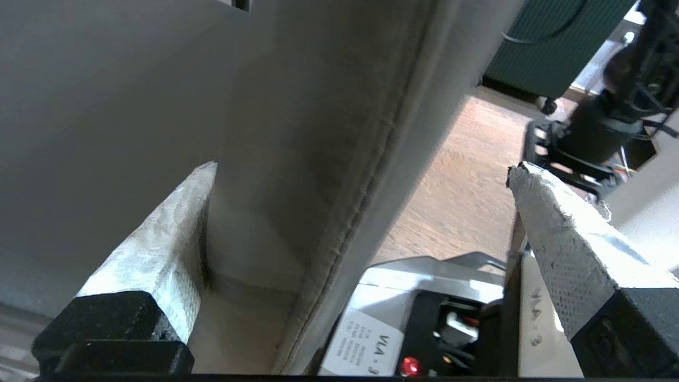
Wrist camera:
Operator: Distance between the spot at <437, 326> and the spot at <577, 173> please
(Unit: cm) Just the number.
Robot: 31.7
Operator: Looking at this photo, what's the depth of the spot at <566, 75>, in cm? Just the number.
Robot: 145.1
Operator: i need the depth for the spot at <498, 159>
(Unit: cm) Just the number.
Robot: 132.1
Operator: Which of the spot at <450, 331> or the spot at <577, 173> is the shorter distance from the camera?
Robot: spot at <577, 173>
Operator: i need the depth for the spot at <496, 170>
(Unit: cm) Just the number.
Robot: 127.8
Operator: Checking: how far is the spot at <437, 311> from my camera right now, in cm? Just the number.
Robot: 59.0
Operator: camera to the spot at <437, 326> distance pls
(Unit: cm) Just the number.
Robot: 58.2
